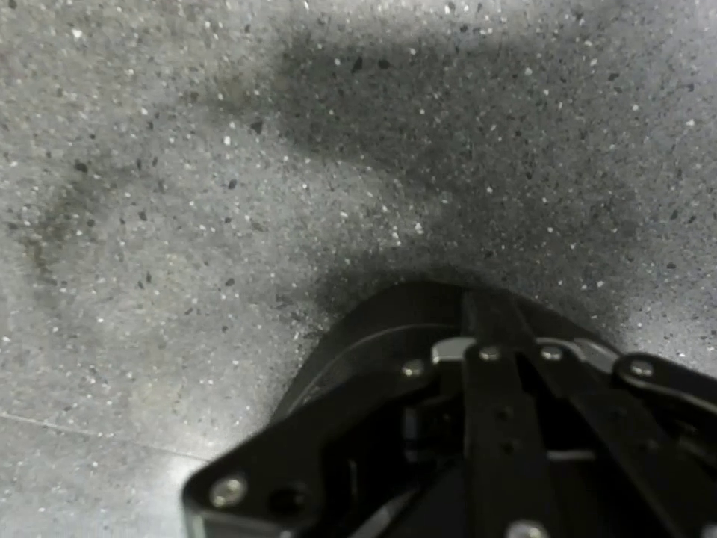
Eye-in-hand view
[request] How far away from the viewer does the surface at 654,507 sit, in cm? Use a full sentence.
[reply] Measured from the camera, the surface at 654,507 is 7 centimeters away.
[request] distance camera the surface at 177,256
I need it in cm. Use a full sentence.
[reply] From the lens, the surface at 177,256 is about 24 centimeters away.
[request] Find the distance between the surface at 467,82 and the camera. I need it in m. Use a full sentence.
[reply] Measured from the camera, the surface at 467,82 is 0.20 meters away.
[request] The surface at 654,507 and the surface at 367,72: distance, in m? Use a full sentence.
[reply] The surface at 367,72 lies at a distance from the surface at 654,507 of about 0.17 meters.
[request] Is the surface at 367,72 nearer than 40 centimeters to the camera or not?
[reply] Yes
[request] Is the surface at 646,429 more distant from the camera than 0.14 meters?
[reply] No
